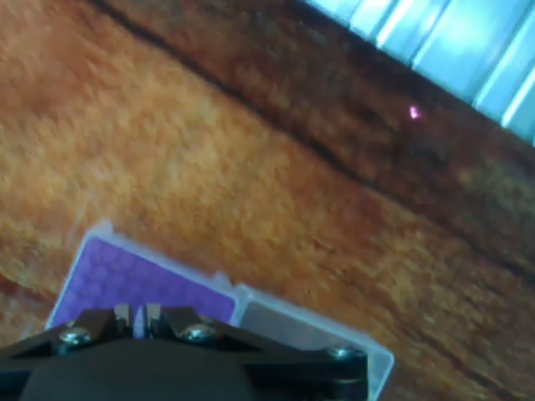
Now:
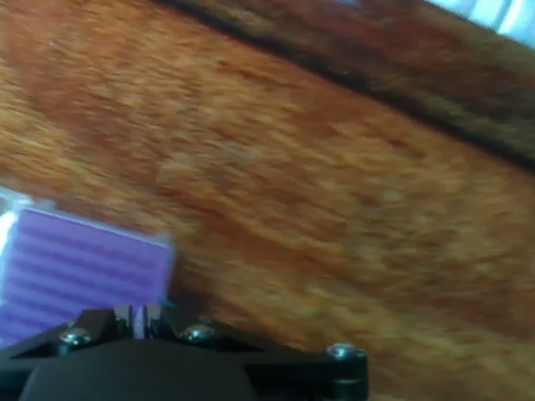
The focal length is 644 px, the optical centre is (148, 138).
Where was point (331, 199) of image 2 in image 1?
out of view
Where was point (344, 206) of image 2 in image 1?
out of view
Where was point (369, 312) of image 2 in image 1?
out of view
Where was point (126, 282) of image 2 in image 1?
out of view
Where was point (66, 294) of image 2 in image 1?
out of view
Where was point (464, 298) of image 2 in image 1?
out of view
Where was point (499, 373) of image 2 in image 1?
out of view
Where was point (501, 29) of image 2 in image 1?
out of view
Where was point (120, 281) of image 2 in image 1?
out of view
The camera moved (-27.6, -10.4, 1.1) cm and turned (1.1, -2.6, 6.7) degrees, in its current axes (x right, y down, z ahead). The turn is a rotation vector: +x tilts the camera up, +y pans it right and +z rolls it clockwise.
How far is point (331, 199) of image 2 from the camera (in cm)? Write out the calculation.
Match in image 1: out of view, so can't triangulate
Depth by eye ~ 36.2 cm
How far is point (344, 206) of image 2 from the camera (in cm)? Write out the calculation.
Match in image 1: out of view, so can't triangulate
Depth by eye ~ 36.1 cm
